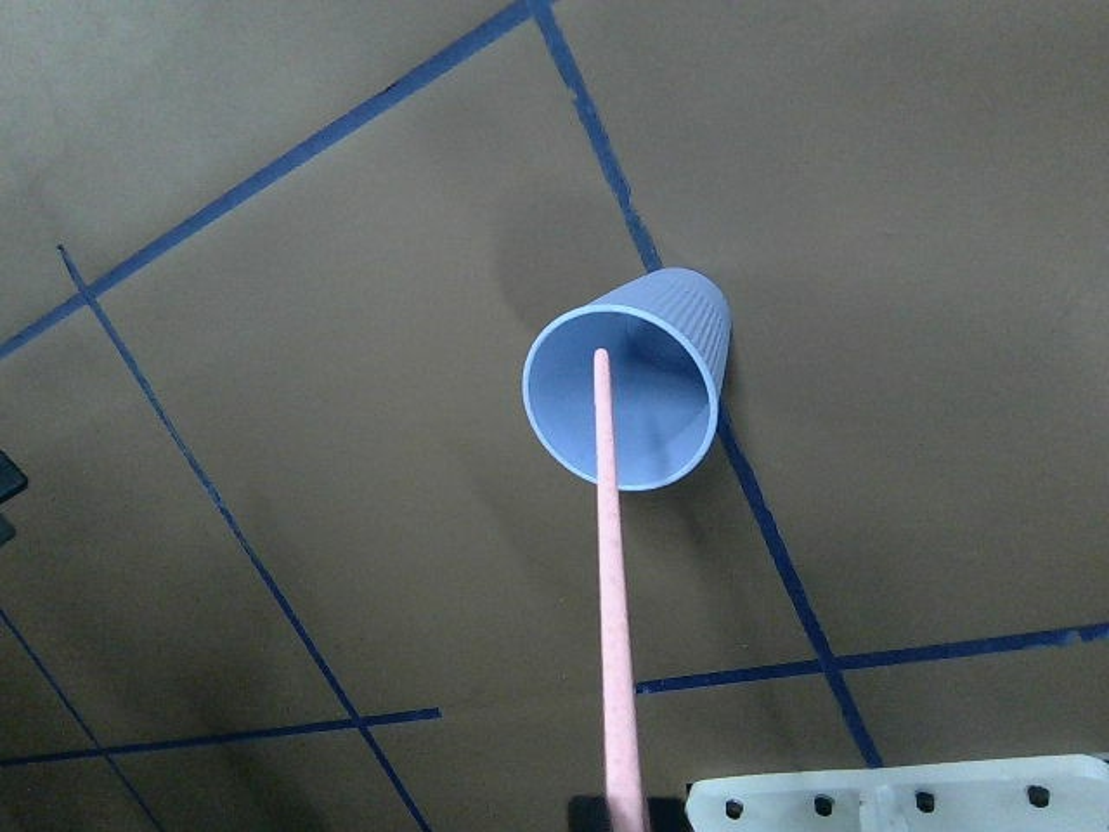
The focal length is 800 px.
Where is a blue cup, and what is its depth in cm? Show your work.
Position in the image: (664, 325)
Endpoints: (526, 361), (720, 388)
Apparent size = √((720 - 526)² + (388 - 361)²) = 196 px
Physical size ≈ 8.1 cm
Distance from the camera = focal length × physical size / apparent size = 800 × 8.1 / 196 = 33.1 cm
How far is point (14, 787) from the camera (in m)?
1.003
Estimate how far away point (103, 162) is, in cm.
51.6
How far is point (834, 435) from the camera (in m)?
0.407
